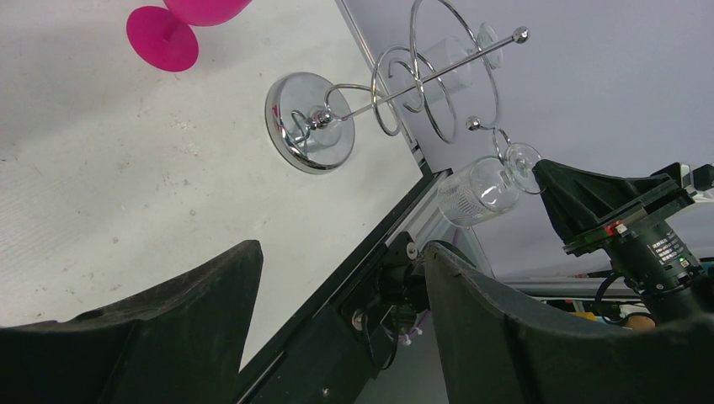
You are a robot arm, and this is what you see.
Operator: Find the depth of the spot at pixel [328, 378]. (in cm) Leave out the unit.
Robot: 48.3
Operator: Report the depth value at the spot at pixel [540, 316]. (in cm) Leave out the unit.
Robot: 7.4
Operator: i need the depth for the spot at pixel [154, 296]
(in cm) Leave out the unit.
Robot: 8.6
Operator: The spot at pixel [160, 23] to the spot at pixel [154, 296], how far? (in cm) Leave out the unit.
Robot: 42.6
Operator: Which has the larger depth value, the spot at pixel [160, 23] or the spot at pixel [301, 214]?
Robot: spot at pixel [301, 214]
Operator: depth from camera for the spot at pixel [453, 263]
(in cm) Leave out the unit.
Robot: 11.3
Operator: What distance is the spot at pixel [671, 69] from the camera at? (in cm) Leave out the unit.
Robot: 49.1
